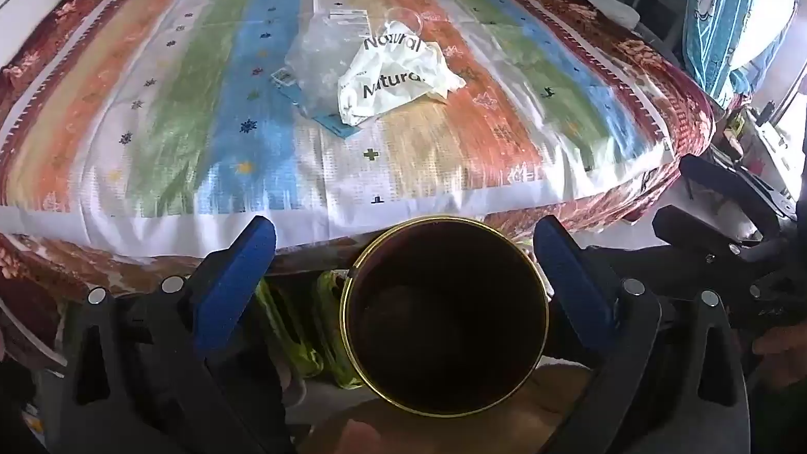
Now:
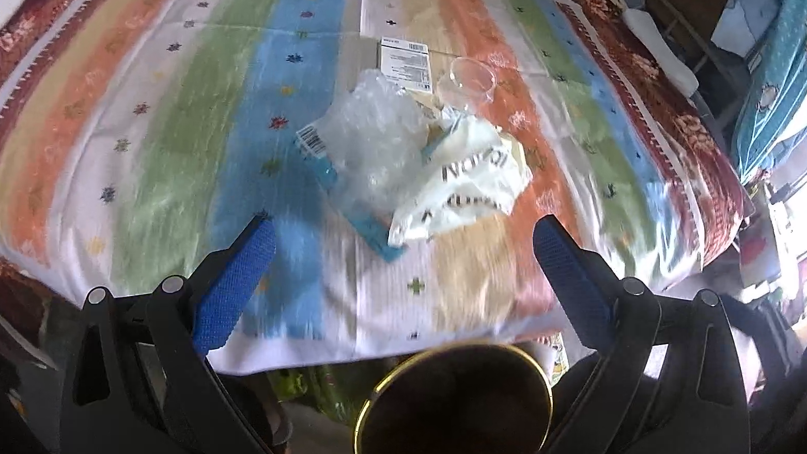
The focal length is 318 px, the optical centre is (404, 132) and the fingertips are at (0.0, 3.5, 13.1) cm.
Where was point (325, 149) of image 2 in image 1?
[293, 79]
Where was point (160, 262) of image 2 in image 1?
[168, 171]
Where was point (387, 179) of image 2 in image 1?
[336, 78]
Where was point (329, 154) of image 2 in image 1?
[296, 80]
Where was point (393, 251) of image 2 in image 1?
[348, 130]
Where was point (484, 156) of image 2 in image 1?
[399, 39]
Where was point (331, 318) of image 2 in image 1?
[305, 186]
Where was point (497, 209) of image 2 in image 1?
[427, 89]
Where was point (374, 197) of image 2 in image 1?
[328, 91]
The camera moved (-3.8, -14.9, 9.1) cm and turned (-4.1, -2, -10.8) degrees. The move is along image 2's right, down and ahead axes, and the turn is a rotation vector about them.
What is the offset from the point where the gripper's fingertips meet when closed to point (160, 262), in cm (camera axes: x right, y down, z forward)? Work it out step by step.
In image 1: (168, 171)
Lens distortion: too large to triangulate
Depth ~ 21.3 cm
Right of the camera ~ -22.8 cm
Down from the camera ~ 12.2 cm
From the fingertips = (right, down, depth) - fingertips = (-22.8, 12.2, 21.3) - (0.0, 3.5, 13.1) = (-22.8, 8.7, 8.2) cm
Between the fingers? no
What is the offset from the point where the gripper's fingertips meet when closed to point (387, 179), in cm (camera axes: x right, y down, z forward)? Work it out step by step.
In image 1: (336, 78)
Lens distortion: small
With the camera's turn undone = (336, 78) rotated by (4.1, 2, 10.8) degrees = (360, 44)
Shift in y = 44 - 179 = -135 px
Pixels from centre = 44 - 132 = -88 px
Depth = (focal length * move down - pixels from centre * move ahead) / shift = (318 * (-14.9) - (-88) * 9.1) / (-135) = (-4738.2 - (-800.8)) / (-135) = -3937.4 / (-135) = 29.2 cm
Right of the camera = (x - centre x) * depth / focal length = (387 - 404) * 29.2 / 318 = -1.6 cm
Down from the camera = (y - centre y) * depth / focal length = (179 - 132) * 29.2 / 318 = 4.3 cm
From the fingertips = (right, down, depth) - fingertips = (-1.6, 4.3, 29.2) - (0.0, 3.5, 13.1) = (-1.6, 0.8, 16.1) cm
Between the fingers? no
